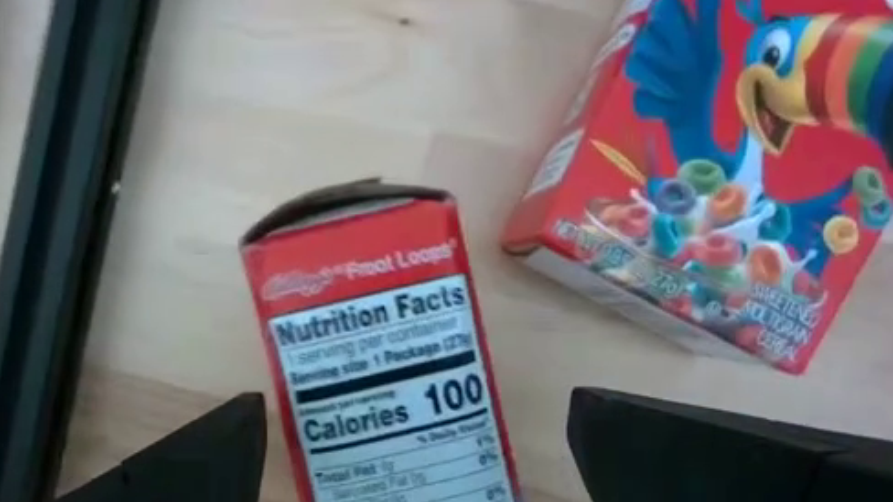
hey, is the gripper to the right of the red carton at x=731, y=163 right now?
A. Yes
B. No
=> B
Are the gripper's fingertips right or left of the box at x=357, y=261 from this viewpoint?
A. left
B. right
=> B
Quick check: if the gripper pushes 30 mm straight ahead, do the fingertips go beyond the red carton at x=731, y=163?
A. Yes
B. No
=> B
The box at x=357, y=261 remains still. In the picture, must the red carton at x=731, y=163 travel down or up to get to it?
A. up
B. down
=> B
